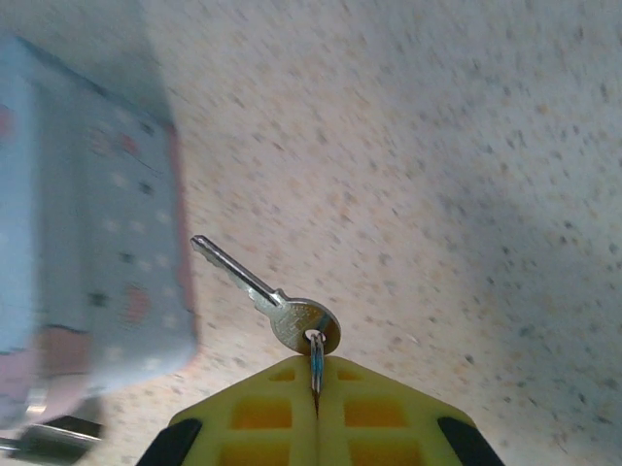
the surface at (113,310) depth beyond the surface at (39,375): 2.6 centimeters
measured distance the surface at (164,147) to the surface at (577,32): 17.3 centimeters
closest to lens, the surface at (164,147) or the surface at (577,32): The surface at (577,32)
